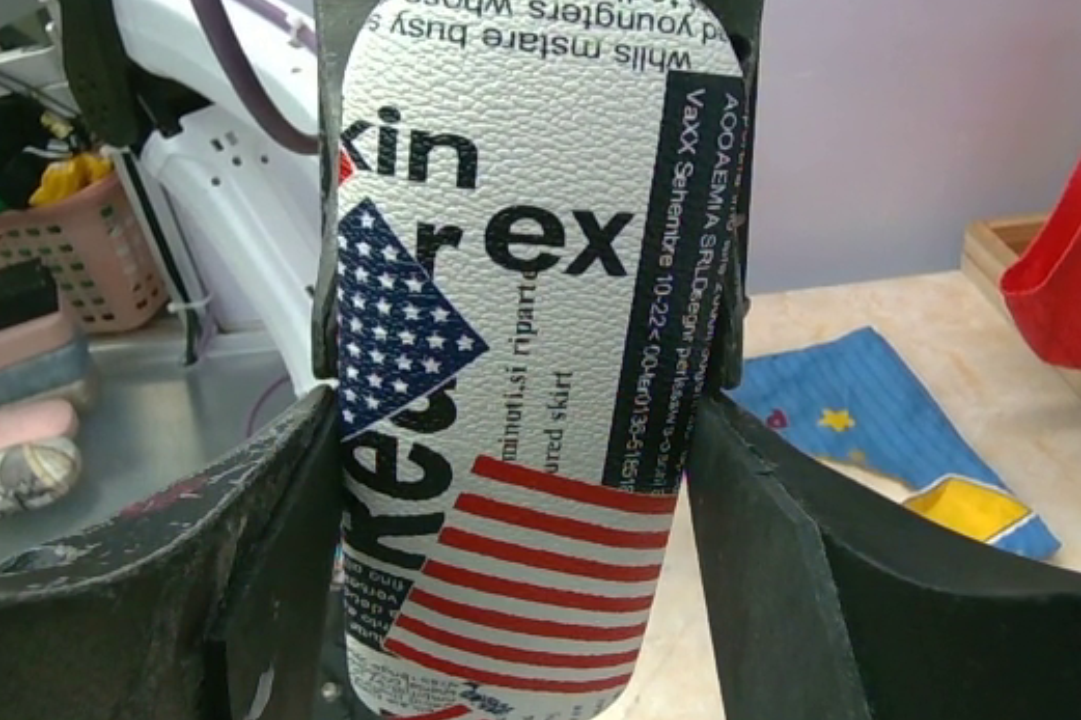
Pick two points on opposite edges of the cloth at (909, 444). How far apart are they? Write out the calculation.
True size ≈ 24.0 cm
Edge pixels: (788, 353), (1050, 552)
Size in pixels = √((1050 - 788)² + (552 - 353)²) = 329 px
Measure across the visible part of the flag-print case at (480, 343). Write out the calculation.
True size ≈ 5.8 cm
Edge pixels: (338, 332), (706, 362)
Size in pixels = √((706 - 338)² + (362 - 332)²) = 369 px
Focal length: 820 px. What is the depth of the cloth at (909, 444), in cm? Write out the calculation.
Distance from the camera = focal length · true size / size in pixels = 820 · 24.0 / 329 = 59.8 cm
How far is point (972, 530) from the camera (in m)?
0.521
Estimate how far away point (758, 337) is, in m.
0.752
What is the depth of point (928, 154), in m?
0.785
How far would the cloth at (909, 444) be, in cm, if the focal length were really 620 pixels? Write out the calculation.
Distance from the camera = focal length · true size / size in pixels = 620 · 24.0 / 329 = 45.2 cm
